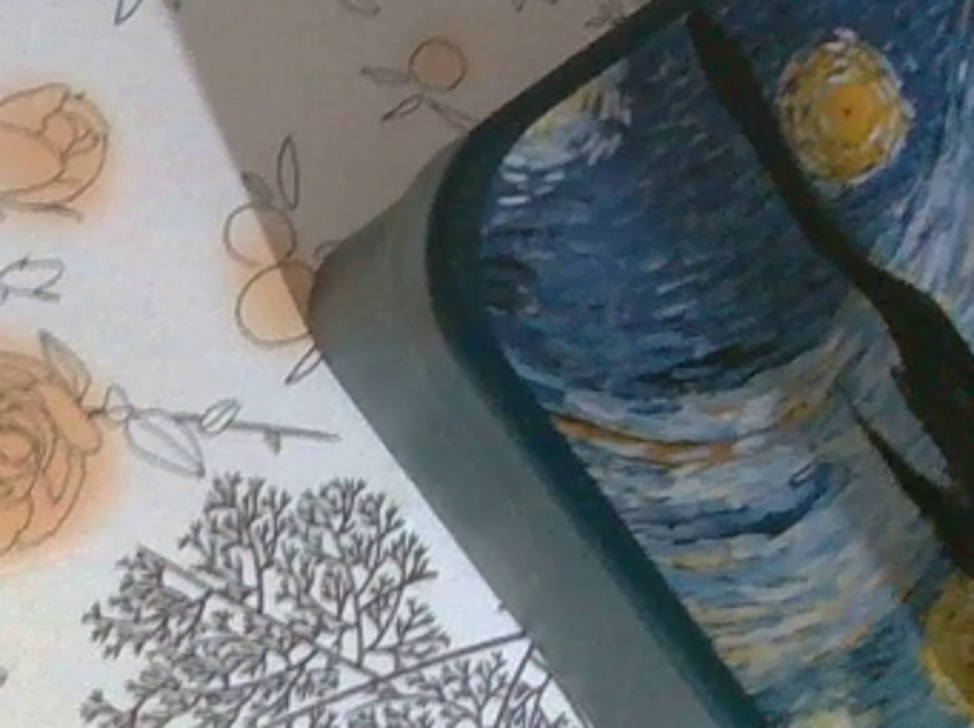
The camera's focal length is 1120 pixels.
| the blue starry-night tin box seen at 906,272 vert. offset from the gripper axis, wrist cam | up by 0.03 m |
